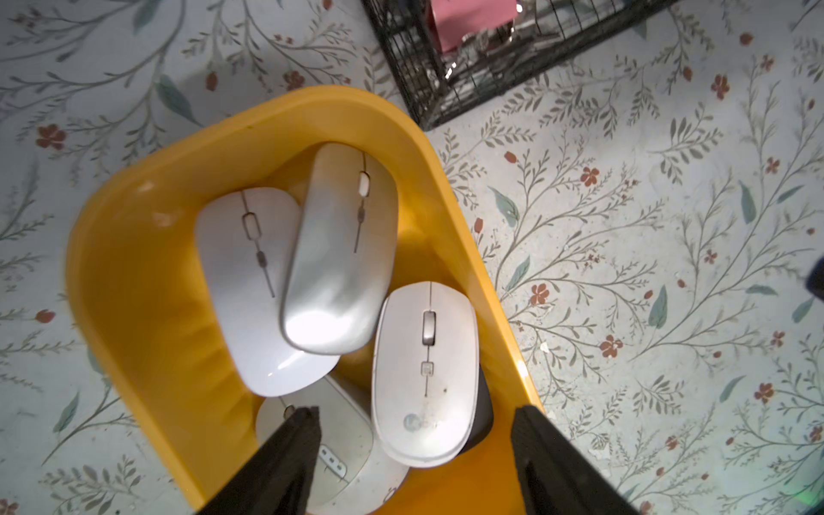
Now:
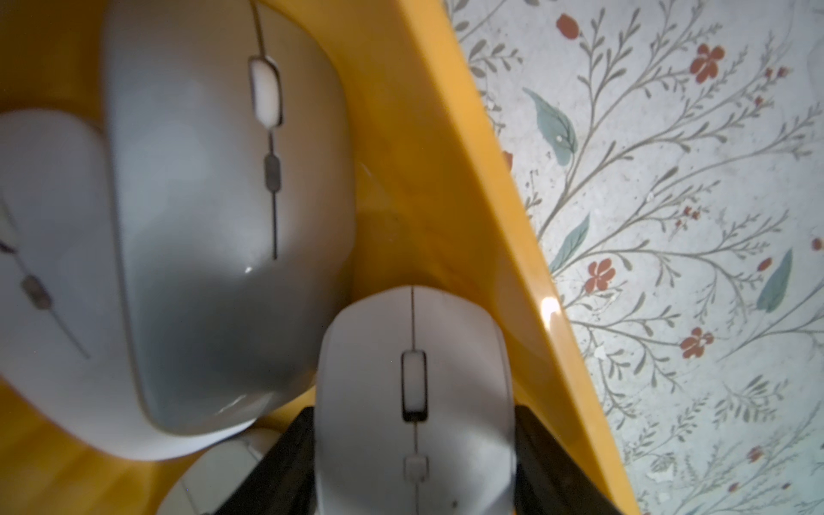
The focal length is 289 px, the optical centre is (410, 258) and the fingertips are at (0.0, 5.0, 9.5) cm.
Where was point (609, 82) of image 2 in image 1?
[535, 184]
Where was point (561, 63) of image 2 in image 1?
[507, 174]
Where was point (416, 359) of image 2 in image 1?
[430, 315]
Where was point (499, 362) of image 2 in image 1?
[472, 324]
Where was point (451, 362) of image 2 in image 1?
[448, 319]
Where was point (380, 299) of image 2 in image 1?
[410, 288]
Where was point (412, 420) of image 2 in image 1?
[427, 344]
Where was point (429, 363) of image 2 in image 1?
[437, 318]
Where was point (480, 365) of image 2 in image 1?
[459, 320]
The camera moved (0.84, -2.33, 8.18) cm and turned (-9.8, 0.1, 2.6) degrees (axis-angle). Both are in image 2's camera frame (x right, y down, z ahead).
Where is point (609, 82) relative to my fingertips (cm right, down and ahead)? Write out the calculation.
Match in image 1: (535, 184)
Lens distortion: small
Without the rotation = (535, 184) rotated by (9.8, -0.1, -2.6) degrees = (537, 122)
Disparity in x = 537 - 609 = -72 px
Pixels from centre = 537 - 410 = 127 px
Depth = (focal length * move right - pixels from centre * move ahead) / disparity = (289 * 0.84 - 127 * 8.18) / (-72) = (242.76 - 1038.86) / (-72) = -796.1 / (-72) = 11.1 cm
Right of the camera: about 7.6 cm
Down from the camera: about -6.3 cm
Offset = (right, down, depth) - fingertips = (7.6, -6.3, 11.1) - (0.0, 5.0, 9.5) = (7.6, -11.3, 1.6) cm
Would the fingertips close on that exact spot? no
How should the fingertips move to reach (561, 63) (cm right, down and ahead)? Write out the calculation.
Match in image 1: (507, 174)
Lens distortion: small
Without the rotation = (507, 174) rotated by (9.8, -0.1, -2.6) degrees = (508, 112)
Disparity in x = 508 - 561 = -53 px
Pixels from centre = 508 - 410 = 98 px
Depth = (focal length * move right - pixels from centre * move ahead) / disparity = (289 * 0.84 - 98 * 8.18) / (-53) = (242.76 - 801.64) / (-53) = -558.88 / (-53) = 10.5 cm
Right of the camera: about 5.5 cm
Down from the camera: about -6.6 cm
Offset = (right, down, depth) - fingertips = (5.5, -6.6, 10.5) - (0.0, 5.0, 9.5) = (5.5, -11.6, 1.0) cm
Would the fingertips close on that exact spot? no
